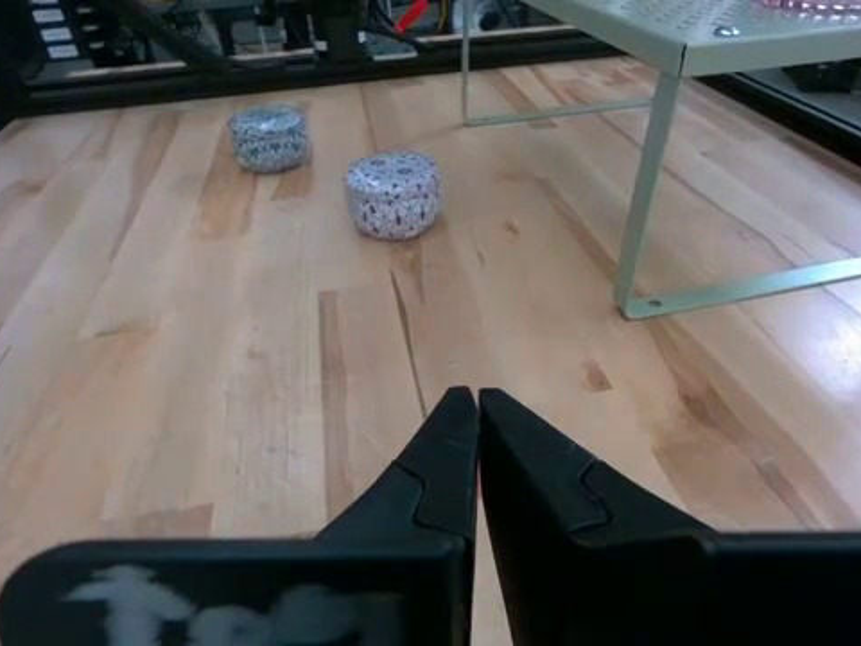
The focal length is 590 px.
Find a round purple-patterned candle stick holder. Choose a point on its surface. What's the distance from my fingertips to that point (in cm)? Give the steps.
Where the fingertips would meet: pixel (489, 420), depth ≈ 10.9 cm
Round purple-patterned candle stick holder: pixel (391, 178), depth ≈ 36.2 cm
Forward = object depth − fingertip depth = 36.2 − 10.9 = 25.3 cm
Right of the fingertips ≈ -3.5 cm
Down from the fingertips ≈ -10.6 cm
Total distance = √(forward² + right² + down²) = √(25.3² + (-3.5)² + (-10.6)²) = 27.7 cm
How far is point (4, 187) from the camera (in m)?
0.484
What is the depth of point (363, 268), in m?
0.358
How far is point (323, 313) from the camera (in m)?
0.324
